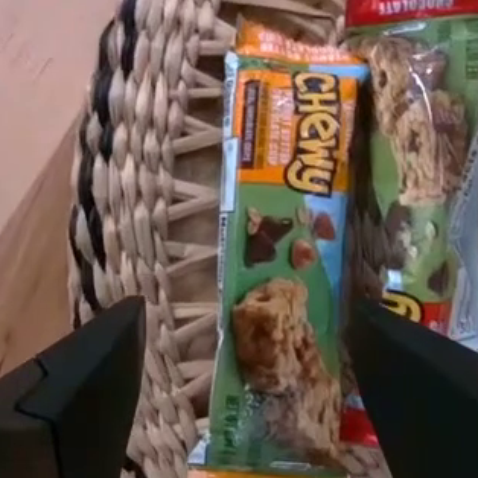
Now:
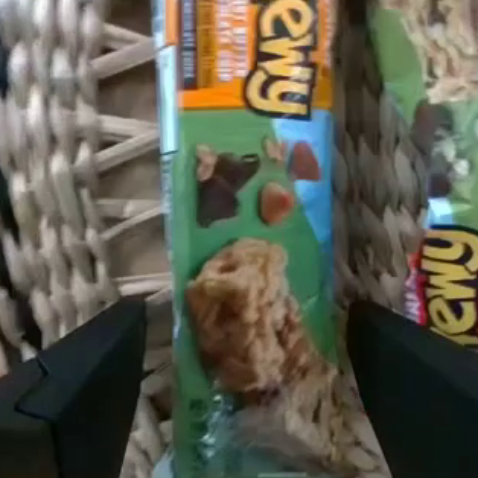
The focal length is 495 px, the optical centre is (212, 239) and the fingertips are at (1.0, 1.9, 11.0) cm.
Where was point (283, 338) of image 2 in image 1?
[301, 354]
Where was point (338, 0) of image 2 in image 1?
[355, 117]
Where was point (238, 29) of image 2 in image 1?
[284, 131]
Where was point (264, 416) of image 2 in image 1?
[281, 413]
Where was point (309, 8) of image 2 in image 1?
[335, 121]
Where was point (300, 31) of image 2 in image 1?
[327, 135]
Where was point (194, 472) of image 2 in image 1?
[222, 456]
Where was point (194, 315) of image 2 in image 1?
[235, 332]
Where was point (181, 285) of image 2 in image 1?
[228, 308]
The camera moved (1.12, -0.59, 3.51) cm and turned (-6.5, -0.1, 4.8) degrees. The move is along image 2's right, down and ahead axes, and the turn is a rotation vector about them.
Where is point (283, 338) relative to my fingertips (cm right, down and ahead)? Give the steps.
Match in image 1: (301, 354)
Lens distortion: small
Without the rotation = (301, 354) rotated by (6.5, 0.1, -4.8) degrees = (307, 289)
Shift in y = 289 - 338 = -49 px
Pixels from centre = 289 - 239 = 50 px
Depth = (focal length * move down - pixels from centre * move ahead) / shift = (495 * (-0.59) - 50 * 3.51) / (-49) = (-292.05 - 175.5) / (-49) = -467.55 / (-49) = 9.5 cm
Right of the camera = (x - centre x) * depth / focal length = (283 - 212) * 9.5 / 495 = 1.4 cm
Down from the camera = (y - centre y) * depth / focal length = (338 - 239) * 9.5 / 495 = 1.9 cm
Offset = (right, down, depth) - fingertips = (1.4, 1.9, 9.5) - (1.0, 1.9, 11.0) = (0.4, 0.0, -1.5) cm
Between the fingers? yes
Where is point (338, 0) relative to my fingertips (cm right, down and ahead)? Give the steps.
Match in image 1: (355, 117)
Lens distortion: small
Without the rotation = (355, 117) rotated by (6.5, 0.1, -4.8) degrees = (348, 43)
Shift in y = 43 - 0 = 43 px
Pixels from centre = 43 - 239 = -196 px
Depth = (focal length * move down - pixels from centre * move ahead) / shift = (495 * (-0.59) - (-196) * 3.51) / 43 = (-292.05 - (-687.96)) / 43 = 395.91 / 43 = 9.2 cm
Right of the camera = (x - centre x) * depth / focal length = (338 - 212) * 9.2 / 495 = 2.3 cm
Down from the camera = (y - centre y) * depth / focal length = (0 - 239) * 9.2 / 495 = -4.4 cm
Offset = (right, down, depth) - fingertips = (2.3, -4.4, 9.2) - (1.0, 1.9, 11.0) = (1.3, -6.3, -1.8) cm
Between the fingers? no
